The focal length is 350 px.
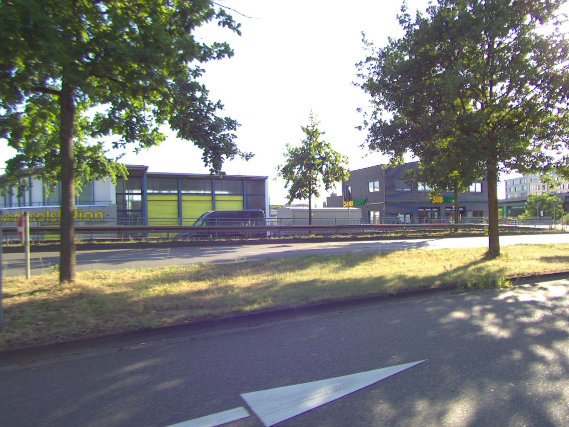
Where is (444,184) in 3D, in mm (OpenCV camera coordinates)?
(11819, -2057, 26138)

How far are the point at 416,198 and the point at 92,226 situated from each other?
33.9 metres

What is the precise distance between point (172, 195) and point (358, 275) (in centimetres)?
2617

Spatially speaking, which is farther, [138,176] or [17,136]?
[138,176]

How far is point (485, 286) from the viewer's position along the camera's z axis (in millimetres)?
7319

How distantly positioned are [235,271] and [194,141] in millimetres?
3476

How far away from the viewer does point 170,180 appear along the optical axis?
30927 millimetres

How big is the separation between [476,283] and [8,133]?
29.1 feet

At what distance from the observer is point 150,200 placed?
30.1m

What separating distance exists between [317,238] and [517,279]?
12.1 metres

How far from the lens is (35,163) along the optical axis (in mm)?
14183

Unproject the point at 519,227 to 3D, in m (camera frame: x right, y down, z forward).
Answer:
(18.86, 1.12, 28.51)

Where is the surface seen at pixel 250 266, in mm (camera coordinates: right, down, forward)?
(-881, 1313, 9009)

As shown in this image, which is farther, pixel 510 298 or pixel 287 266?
pixel 287 266

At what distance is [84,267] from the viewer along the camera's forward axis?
309 inches

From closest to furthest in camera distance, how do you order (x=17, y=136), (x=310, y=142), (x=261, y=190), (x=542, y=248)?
(x=17, y=136) < (x=542, y=248) < (x=310, y=142) < (x=261, y=190)

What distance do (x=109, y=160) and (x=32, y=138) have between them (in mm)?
9713

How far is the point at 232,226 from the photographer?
1761cm

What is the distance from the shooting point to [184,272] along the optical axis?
7.64m

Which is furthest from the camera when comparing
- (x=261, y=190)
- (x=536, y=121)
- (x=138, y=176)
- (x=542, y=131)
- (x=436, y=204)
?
(x=436, y=204)

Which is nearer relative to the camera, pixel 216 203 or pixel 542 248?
pixel 542 248

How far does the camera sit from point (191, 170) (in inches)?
1233

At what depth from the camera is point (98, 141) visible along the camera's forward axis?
1470cm
